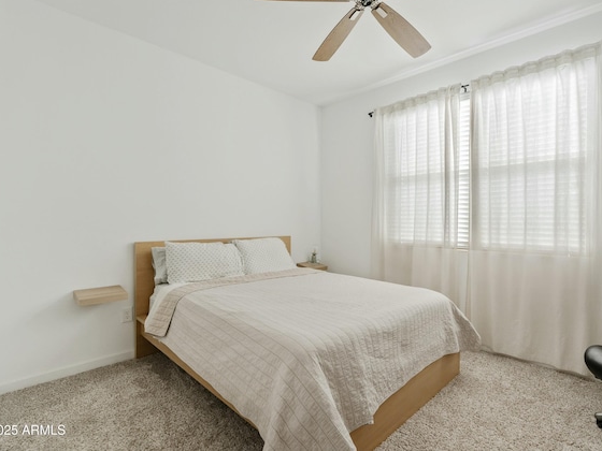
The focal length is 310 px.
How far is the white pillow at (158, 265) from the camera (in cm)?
264.1
